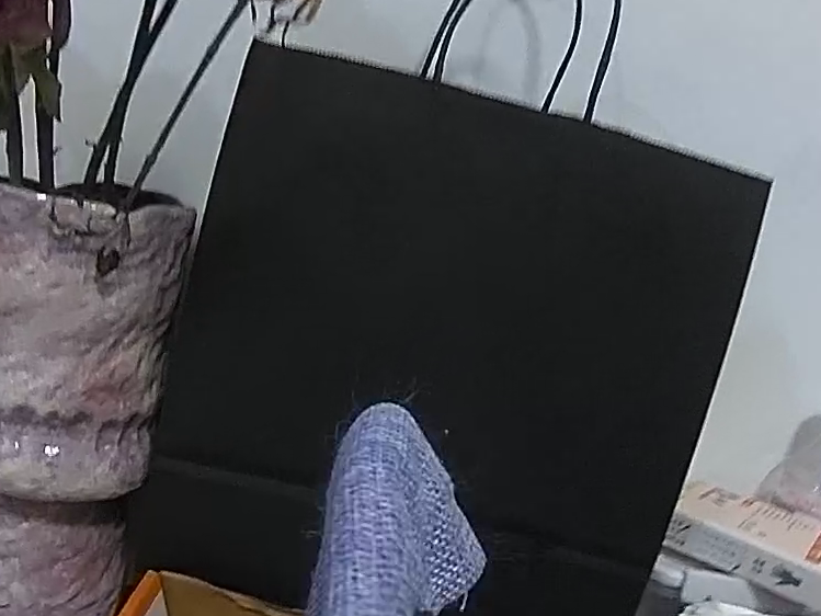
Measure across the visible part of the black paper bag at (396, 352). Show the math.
True span ≈ 25.3 cm
Edge pixels: (184, 296), (698, 432)
Apparent span = √((698 - 184)² + (432 - 296)²) = 532 px
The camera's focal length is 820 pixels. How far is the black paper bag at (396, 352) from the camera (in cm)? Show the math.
Distance from the camera = focal length × true span / apparent span = 820 × 25.3 / 532 = 39.0 cm
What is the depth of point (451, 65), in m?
0.446
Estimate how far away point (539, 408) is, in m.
0.381
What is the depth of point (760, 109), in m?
0.452
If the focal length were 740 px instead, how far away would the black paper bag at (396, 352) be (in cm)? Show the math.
Distance from the camera = focal length × true span / apparent span = 740 × 25.3 / 532 = 35.2 cm
